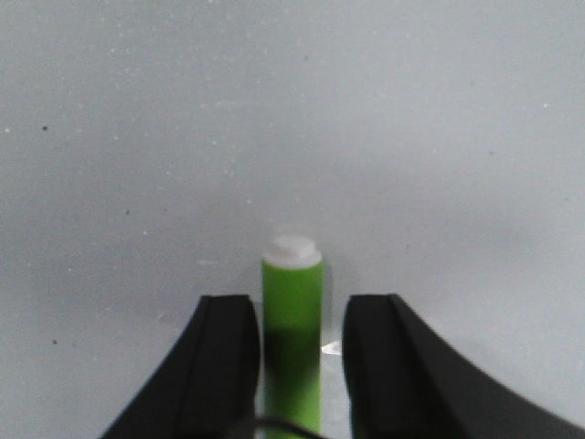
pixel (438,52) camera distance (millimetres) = 116
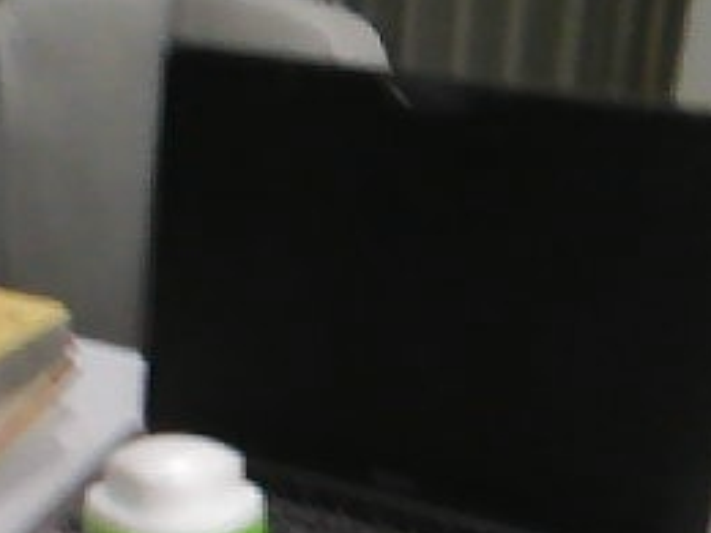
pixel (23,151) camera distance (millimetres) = 1120
